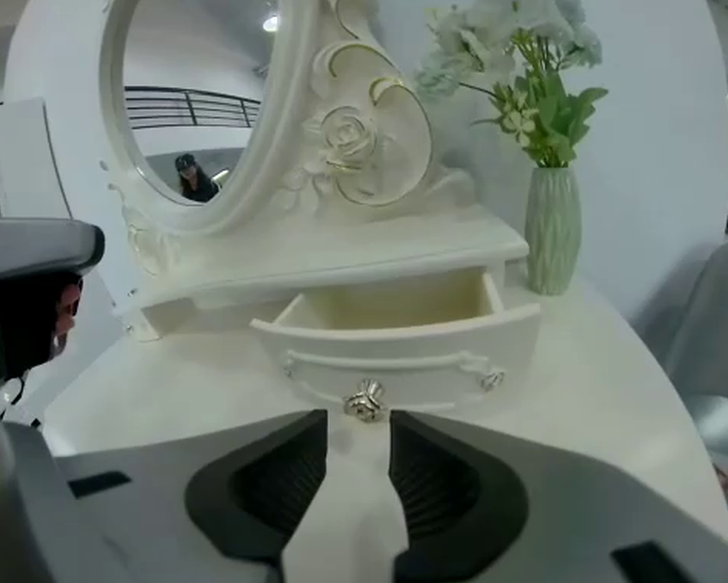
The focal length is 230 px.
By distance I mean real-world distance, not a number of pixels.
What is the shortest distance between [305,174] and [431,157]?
14.6cm

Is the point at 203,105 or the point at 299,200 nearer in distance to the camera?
the point at 299,200

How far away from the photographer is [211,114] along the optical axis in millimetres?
2915

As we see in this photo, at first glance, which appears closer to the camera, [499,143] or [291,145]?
[499,143]

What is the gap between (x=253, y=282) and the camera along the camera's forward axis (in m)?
0.208

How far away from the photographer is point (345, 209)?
27.0 cm

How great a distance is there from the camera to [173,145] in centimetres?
251.8

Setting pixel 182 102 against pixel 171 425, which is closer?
pixel 171 425

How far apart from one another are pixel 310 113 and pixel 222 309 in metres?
0.355

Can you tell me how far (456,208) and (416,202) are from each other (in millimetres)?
44

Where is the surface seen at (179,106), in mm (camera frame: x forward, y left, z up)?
(2456, 2856, 2929)

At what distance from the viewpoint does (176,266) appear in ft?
1.353

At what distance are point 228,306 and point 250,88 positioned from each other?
449.9cm

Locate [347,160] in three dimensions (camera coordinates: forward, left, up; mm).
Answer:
(226, 17, 138)

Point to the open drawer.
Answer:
[387, 342]

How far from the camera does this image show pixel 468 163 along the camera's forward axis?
0.216m

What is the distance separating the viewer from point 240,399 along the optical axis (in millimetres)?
200

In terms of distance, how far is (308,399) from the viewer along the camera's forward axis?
0.184 m
